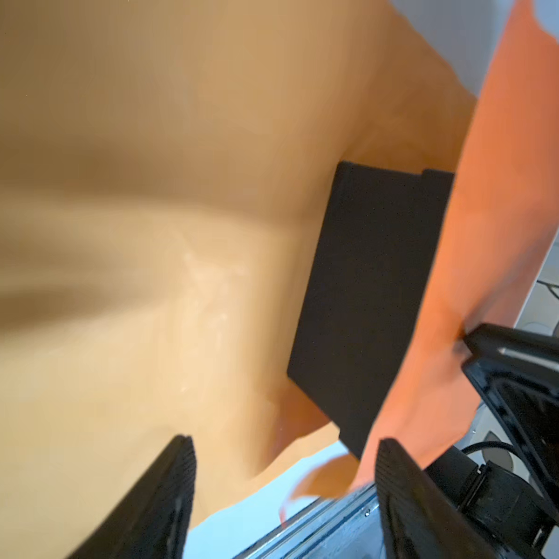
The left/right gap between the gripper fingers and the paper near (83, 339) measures 74 millimeters left.
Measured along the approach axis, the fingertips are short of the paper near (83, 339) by 33 millimeters.
